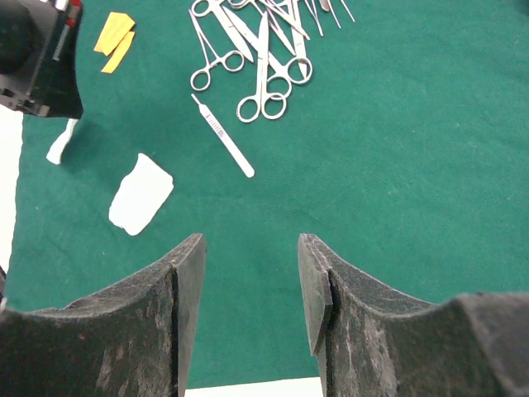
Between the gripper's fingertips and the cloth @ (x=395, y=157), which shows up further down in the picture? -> the gripper's fingertips
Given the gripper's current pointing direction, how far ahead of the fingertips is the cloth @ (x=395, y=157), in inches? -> 4.8
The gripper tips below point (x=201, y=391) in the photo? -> no
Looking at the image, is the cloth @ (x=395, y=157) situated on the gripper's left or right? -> right
